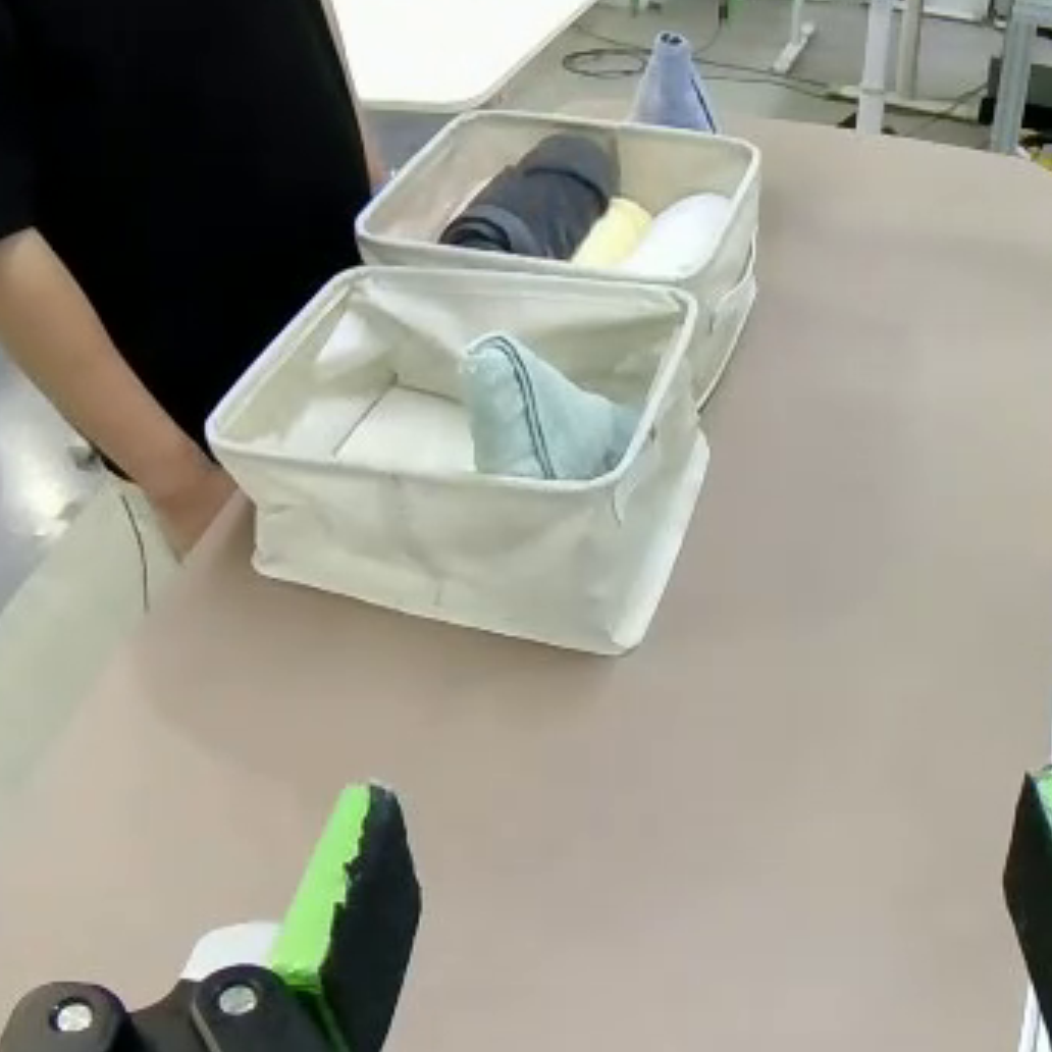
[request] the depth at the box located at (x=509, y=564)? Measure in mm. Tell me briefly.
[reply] The box located at (x=509, y=564) sits 645 millimetres from the camera.
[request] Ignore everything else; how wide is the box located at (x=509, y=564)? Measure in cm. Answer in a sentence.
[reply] From the image, the width of the box located at (x=509, y=564) is estimated at 32.7 centimetres.
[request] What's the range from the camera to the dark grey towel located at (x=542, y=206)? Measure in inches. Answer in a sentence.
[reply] Measured from the camera, the dark grey towel located at (x=542, y=206) is 32.3 inches away.
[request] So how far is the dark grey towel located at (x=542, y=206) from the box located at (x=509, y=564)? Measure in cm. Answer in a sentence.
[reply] In the real scene, the dark grey towel located at (x=542, y=206) and the box located at (x=509, y=564) are separated by 31.6 centimetres, point to point.
